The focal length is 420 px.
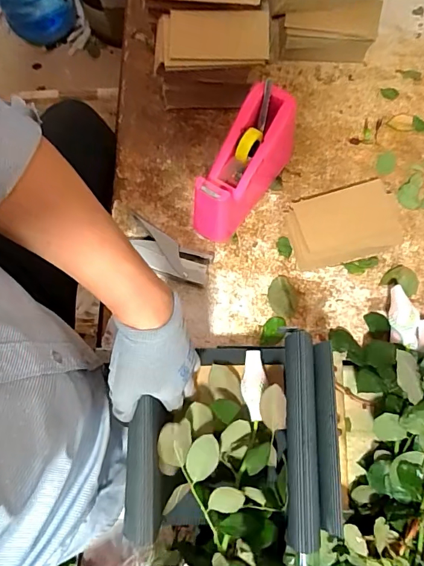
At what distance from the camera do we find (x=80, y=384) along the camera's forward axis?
40.3 cm

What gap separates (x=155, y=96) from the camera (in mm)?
725

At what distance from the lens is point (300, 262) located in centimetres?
62.5

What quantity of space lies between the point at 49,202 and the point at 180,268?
29.3 centimetres

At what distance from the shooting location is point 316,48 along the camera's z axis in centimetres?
71.1

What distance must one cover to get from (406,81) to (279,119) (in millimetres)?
281

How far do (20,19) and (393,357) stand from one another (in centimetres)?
182.3

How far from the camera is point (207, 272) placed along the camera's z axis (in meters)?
0.623

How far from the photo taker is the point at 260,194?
0.672m

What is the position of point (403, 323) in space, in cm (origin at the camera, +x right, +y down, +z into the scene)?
(25.6, 5.4, 54.7)

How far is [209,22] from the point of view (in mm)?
641

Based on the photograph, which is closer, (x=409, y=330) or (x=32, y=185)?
(x=32, y=185)

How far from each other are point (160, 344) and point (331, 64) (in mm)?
592

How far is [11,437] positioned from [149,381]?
132mm

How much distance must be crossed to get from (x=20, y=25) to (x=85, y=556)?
182.9 cm

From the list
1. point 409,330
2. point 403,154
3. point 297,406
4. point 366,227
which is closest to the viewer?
point 297,406

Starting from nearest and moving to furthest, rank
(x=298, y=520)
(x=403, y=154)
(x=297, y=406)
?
(x=298, y=520) → (x=297, y=406) → (x=403, y=154)

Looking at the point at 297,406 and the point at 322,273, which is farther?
the point at 322,273

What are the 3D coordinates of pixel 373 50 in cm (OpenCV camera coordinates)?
(26.6, -37.7, 72.1)

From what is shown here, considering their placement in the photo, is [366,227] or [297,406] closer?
[297,406]

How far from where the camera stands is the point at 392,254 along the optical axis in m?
0.631

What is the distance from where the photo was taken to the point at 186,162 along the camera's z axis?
686 millimetres

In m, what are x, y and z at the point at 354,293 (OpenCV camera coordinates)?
(0.212, 0.017, 0.616)
